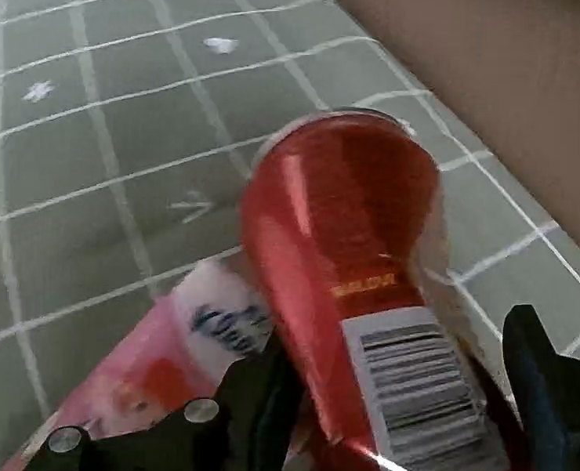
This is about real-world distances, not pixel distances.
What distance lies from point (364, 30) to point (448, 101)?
69 millimetres

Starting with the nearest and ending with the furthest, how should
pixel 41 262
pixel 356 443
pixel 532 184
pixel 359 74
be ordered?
1. pixel 356 443
2. pixel 41 262
3. pixel 532 184
4. pixel 359 74

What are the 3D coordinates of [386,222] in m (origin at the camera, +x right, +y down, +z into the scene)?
(0.021, -0.003, 0.104)

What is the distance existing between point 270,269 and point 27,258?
103 mm

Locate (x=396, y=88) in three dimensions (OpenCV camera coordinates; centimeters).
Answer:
(5.1, -7.3, 22.7)

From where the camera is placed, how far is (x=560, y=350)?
154mm

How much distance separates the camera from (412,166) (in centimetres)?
11.7

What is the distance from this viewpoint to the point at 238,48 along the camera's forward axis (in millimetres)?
234

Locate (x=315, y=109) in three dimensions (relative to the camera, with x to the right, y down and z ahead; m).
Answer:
(0.011, -0.056, 0.213)

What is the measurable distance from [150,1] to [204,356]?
0.714ft

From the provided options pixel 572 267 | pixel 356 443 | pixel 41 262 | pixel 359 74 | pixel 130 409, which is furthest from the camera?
pixel 359 74

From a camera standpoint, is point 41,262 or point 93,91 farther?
point 93,91

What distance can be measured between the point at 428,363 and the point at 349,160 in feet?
0.169

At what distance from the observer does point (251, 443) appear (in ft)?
0.257

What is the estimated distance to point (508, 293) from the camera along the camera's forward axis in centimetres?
16.7

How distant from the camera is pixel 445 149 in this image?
0.675 ft

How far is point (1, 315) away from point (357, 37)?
0.221 meters

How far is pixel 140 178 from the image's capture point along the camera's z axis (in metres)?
0.181

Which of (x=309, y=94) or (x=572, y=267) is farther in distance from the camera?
(x=309, y=94)

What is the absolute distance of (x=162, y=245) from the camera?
16.6 cm

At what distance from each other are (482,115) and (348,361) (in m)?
0.170

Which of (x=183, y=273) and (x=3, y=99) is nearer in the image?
(x=183, y=273)

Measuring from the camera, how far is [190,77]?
21.8 cm
